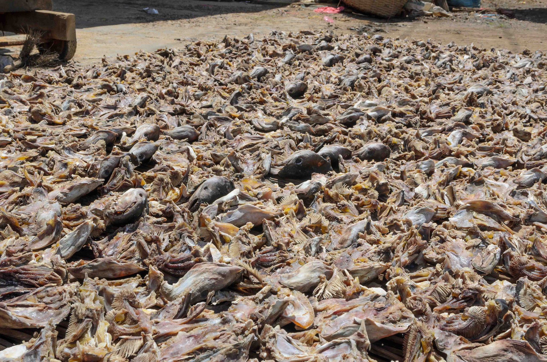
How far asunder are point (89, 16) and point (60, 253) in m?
8.48

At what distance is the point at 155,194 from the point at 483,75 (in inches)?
200

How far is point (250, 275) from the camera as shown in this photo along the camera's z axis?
1.97m

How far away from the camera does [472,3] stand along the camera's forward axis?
13.4 m

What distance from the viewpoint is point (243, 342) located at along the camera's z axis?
156cm

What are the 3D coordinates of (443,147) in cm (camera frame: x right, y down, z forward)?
(140, -27, 353)

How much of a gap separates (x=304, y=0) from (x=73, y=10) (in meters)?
7.63

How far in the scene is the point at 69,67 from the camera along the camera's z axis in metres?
5.28

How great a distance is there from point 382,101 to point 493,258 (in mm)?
2877

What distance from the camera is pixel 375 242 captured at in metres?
2.26

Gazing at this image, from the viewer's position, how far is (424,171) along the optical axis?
126 inches

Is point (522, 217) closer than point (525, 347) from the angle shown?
No

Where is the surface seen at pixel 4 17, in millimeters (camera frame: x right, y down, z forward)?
(-3730, -2274, 5965)

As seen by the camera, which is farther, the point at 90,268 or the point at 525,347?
the point at 90,268

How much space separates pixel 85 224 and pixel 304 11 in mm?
11738

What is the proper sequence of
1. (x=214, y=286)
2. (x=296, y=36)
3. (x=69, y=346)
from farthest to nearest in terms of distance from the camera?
(x=296, y=36) → (x=214, y=286) → (x=69, y=346)

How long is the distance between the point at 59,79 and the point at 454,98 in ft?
14.8

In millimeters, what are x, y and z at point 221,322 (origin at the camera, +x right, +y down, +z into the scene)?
(-206, 556, 1692)

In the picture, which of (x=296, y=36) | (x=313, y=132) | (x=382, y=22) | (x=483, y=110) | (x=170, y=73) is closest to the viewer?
(x=313, y=132)

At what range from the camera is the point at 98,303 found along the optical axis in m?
1.73

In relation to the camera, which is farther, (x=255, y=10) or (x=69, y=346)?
(x=255, y=10)

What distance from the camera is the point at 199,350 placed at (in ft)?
5.05

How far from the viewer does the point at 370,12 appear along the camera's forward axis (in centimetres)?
1206
